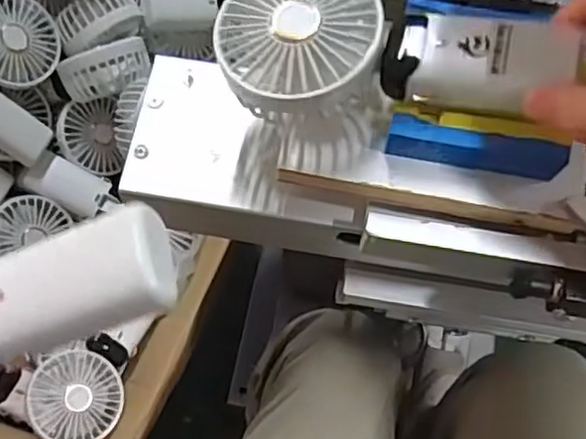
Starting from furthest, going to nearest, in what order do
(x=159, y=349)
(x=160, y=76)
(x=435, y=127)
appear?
(x=159, y=349) > (x=160, y=76) > (x=435, y=127)

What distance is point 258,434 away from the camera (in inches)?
20.99

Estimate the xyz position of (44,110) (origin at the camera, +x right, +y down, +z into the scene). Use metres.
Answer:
(-0.269, -0.116, 0.685)

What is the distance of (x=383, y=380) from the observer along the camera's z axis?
1.778 ft

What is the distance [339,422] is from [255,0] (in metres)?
0.33

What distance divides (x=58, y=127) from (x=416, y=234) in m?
0.44

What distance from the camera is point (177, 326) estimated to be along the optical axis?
61.6cm

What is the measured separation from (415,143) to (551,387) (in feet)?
0.84

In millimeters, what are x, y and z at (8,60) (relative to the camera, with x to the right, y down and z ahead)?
(-276, -152, 617)

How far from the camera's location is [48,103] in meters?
0.68

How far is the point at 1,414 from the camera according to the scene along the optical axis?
24.01 inches

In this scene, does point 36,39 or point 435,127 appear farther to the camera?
point 36,39

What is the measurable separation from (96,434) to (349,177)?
1.252 feet

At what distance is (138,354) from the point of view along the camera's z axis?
64.5 cm

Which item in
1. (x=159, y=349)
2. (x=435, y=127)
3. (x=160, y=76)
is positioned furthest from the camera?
(x=159, y=349)

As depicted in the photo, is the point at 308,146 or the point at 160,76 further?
the point at 160,76

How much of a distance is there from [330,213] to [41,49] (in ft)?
1.33

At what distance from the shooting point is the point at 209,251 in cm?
65.7

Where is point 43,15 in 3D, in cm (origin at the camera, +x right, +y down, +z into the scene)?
(-25.2, -20.3, 64.6)

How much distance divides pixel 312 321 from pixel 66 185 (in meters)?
0.29

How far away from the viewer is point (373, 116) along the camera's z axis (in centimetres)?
37.6

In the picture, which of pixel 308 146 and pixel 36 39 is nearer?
pixel 308 146

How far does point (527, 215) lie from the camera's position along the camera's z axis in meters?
0.36
